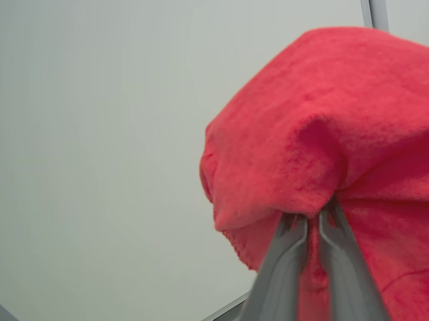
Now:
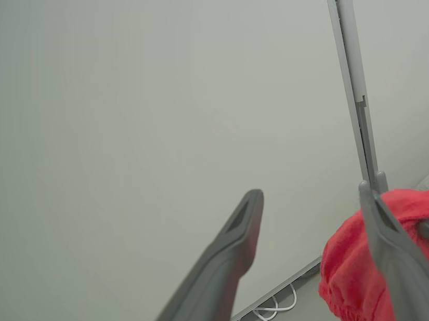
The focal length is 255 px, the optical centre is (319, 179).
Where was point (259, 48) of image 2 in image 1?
[286, 21]
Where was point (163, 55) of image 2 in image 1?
[193, 28]
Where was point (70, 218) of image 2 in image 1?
[108, 187]
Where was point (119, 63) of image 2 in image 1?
[151, 36]
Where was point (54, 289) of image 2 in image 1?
[94, 253]
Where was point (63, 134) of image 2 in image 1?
[100, 106]
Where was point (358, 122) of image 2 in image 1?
hidden
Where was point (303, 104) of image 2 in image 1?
hidden
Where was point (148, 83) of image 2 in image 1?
[179, 57]
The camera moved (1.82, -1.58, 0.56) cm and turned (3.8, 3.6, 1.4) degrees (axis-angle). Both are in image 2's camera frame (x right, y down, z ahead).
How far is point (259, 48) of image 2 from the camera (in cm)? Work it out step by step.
In image 1: (286, 21)
Lens distortion: small
Without the rotation = (286, 21) rotated by (-3.8, -3.6, -1.4) degrees = (268, 43)
Disparity in x = 268 - 259 = 9 px, too small to triangulate
Depth ≈ 56.9 cm
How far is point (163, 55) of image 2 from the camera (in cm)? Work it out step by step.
In image 1: (193, 28)
Lens distortion: too large to triangulate
Depth ≈ 47.8 cm
